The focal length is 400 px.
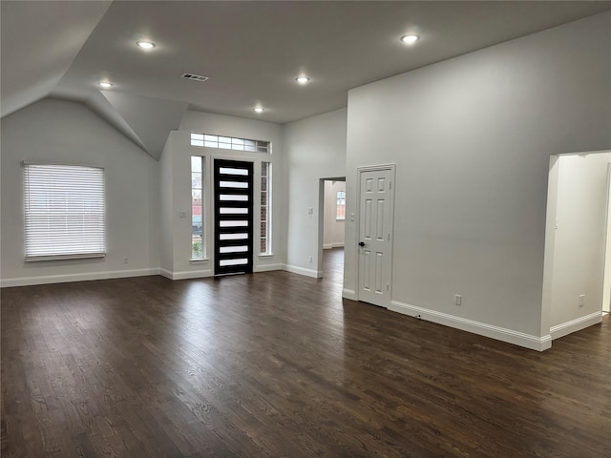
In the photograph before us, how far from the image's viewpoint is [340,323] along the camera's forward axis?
4.86m

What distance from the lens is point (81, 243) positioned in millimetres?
7238

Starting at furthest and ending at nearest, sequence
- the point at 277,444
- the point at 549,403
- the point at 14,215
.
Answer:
1. the point at 14,215
2. the point at 549,403
3. the point at 277,444

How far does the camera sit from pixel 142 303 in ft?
18.7

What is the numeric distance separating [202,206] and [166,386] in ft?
16.6

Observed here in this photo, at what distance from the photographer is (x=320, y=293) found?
21.6 ft

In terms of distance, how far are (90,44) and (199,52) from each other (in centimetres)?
116

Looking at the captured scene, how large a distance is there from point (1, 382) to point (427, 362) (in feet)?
11.7

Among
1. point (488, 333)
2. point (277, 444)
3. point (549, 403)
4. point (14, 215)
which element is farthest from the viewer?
point (14, 215)

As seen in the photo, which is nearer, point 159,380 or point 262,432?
point 262,432

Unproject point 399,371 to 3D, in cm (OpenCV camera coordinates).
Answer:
(82, 124, 347)

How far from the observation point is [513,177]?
417 centimetres

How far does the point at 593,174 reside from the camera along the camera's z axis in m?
4.83

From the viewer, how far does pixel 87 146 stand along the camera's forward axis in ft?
23.6

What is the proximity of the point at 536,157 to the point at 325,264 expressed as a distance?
254 inches

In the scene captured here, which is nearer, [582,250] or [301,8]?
[301,8]

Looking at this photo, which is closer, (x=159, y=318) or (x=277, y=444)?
(x=277, y=444)

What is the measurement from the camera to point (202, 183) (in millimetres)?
7820

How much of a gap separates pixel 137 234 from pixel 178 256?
39.1 inches

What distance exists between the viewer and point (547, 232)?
396 centimetres

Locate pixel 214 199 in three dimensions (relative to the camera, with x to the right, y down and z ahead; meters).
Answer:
(-1.80, -0.58, 7.88)

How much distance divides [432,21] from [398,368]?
10.5ft

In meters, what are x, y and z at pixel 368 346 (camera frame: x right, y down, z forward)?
(0.65, 1.20, 4.07)
